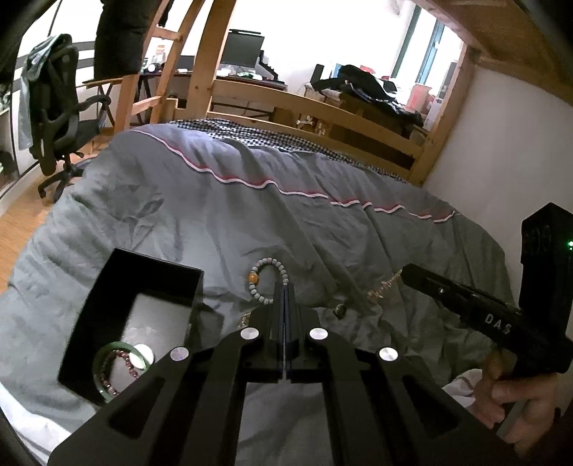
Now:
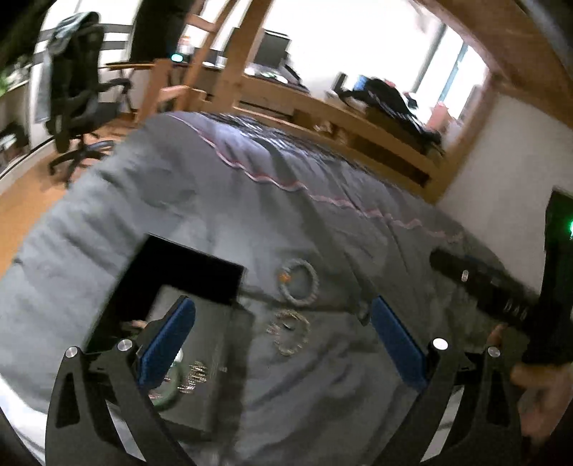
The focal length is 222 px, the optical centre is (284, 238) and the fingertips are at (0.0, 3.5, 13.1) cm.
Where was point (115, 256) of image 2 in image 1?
[92, 271]
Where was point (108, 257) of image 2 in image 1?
[87, 272]
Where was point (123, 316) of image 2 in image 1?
[104, 324]
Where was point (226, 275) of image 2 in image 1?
[188, 280]
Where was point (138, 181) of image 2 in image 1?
[107, 200]
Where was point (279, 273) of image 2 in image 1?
[247, 273]
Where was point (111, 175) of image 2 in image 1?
[82, 196]
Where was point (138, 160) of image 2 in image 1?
[105, 179]
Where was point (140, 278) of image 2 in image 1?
[112, 290]
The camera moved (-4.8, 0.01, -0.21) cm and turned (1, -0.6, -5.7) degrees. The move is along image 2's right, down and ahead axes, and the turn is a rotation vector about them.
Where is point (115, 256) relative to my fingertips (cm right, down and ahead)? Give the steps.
Same point in image 1: (92, 271)
Lens distortion: too large to triangulate
Estimated depth ≈ 20.6 cm
Right of the camera ≈ -20.2 cm
Down from the camera ≈ 2.1 cm
From the fingertips = (right, down, depth) - fingertips = (-20.2, 2.1, 20.6) - (0.0, 3.5, 13.1) = (-20.2, -1.4, 7.5) cm
Between the fingers? no
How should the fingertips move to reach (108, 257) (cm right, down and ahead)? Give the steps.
Same point in image 1: (87, 272)
Lens distortion: too large to triangulate
Estimated depth ≈ 20.0 cm
Right of the camera ≈ -20.9 cm
Down from the camera ≈ 2.2 cm
From the fingertips = (right, down, depth) - fingertips = (-20.9, 2.2, 20.0) - (0.0, 3.5, 13.1) = (-20.9, -1.3, 6.9) cm
Between the fingers? no
